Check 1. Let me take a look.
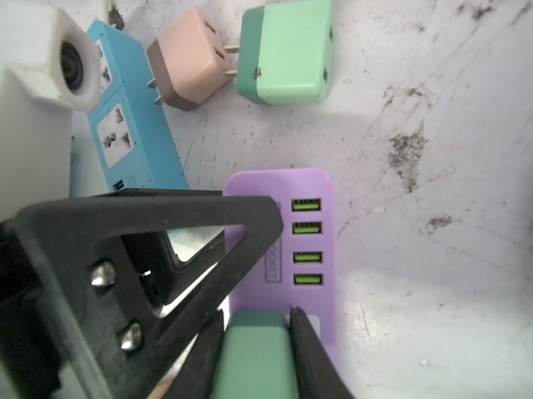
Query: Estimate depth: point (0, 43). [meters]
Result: ~0.068 meters
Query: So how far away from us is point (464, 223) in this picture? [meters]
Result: ~0.110 meters
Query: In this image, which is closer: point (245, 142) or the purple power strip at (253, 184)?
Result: The purple power strip at (253, 184)
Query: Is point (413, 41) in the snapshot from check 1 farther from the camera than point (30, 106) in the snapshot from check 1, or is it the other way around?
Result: Point (413, 41) in the snapshot from check 1
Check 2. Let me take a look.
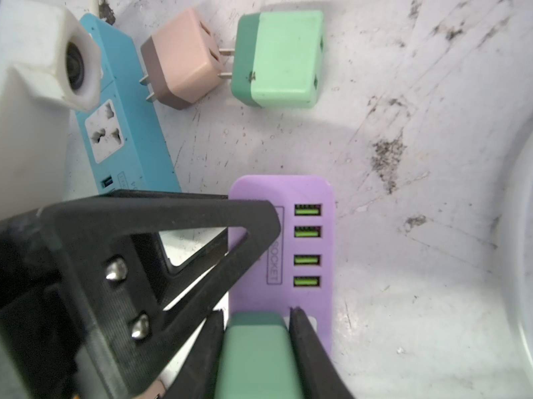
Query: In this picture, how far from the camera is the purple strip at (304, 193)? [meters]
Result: ~0.106 meters
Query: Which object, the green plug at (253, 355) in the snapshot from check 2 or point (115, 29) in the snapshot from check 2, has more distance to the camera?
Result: Point (115, 29) in the snapshot from check 2
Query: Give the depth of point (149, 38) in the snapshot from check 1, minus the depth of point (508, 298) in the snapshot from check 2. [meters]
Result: 0.060 meters
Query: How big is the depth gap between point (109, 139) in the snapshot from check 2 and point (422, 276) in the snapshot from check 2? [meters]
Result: ~0.029 meters
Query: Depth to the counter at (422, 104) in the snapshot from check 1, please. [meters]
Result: ~0.111 meters
